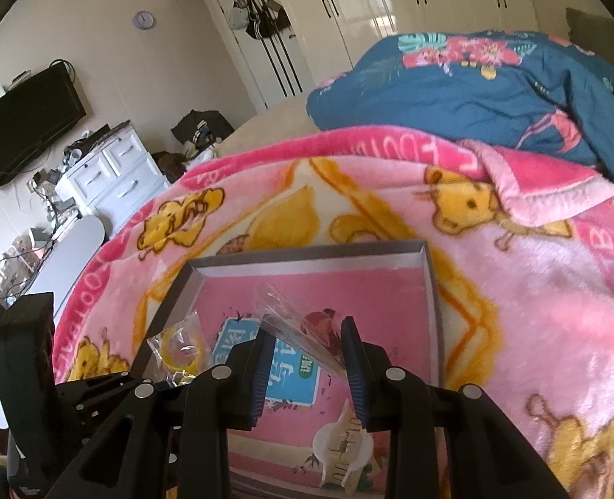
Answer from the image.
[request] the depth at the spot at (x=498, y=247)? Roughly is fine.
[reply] 9 in
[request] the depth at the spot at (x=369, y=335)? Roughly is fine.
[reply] 9 in
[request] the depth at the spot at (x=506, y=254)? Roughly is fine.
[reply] 8 in
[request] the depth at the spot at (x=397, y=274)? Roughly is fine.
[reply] 10 in
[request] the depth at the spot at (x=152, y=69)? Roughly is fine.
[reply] 61 in
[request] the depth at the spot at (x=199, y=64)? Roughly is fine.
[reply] 81 in
